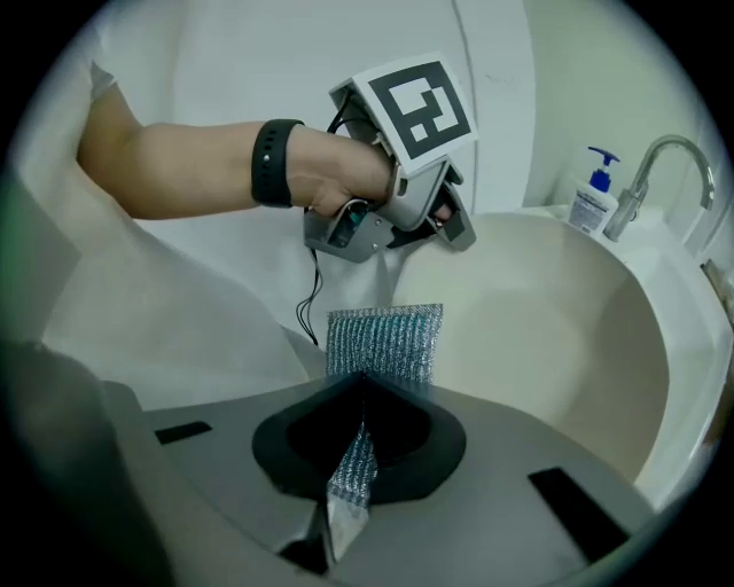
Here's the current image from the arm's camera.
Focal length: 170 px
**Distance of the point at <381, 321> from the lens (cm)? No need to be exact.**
12 centimetres

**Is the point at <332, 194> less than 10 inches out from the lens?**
Yes

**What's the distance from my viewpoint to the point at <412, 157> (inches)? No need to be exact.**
3 inches

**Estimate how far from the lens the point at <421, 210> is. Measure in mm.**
111 millimetres

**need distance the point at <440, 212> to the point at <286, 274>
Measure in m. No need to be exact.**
0.27 metres

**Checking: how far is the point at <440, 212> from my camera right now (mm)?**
138 millimetres

